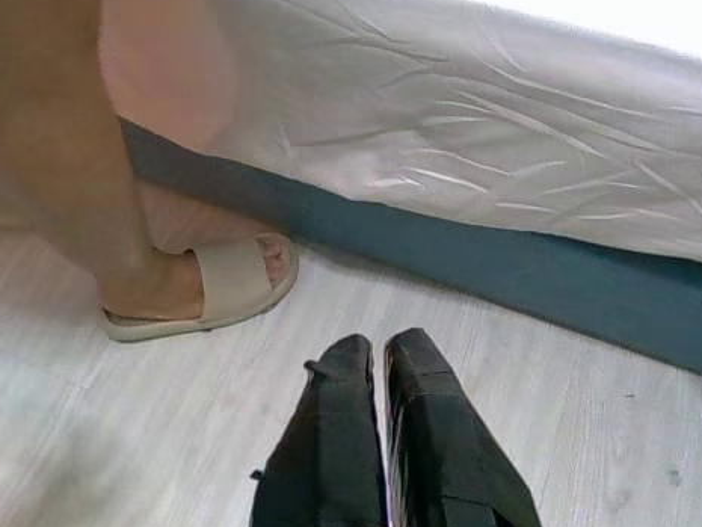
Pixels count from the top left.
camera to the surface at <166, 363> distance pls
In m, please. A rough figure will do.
About 0.72 meters.
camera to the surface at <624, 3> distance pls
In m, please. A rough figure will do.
About 0.42 meters.
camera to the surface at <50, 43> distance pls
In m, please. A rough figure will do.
About 0.37 meters.
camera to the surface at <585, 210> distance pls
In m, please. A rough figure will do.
About 0.54 meters.
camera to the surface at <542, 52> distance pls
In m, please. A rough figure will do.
About 0.44 meters.
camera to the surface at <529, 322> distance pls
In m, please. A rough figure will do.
About 0.76 meters.
